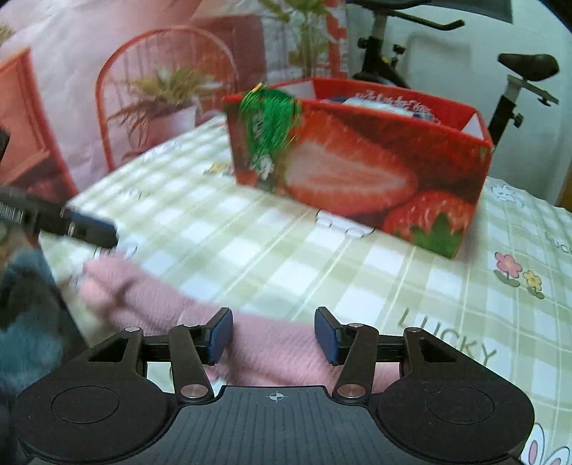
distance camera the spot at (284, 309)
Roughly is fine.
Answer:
It's 22 centimeters away.
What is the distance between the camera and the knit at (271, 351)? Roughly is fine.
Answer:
Somewhere near 13 centimeters.
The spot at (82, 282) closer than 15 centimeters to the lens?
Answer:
no
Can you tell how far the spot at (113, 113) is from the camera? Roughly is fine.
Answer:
The camera is 52 centimeters from the spot at (113, 113).
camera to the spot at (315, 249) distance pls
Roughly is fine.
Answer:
27 centimeters.
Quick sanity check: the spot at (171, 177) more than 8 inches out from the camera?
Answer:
yes
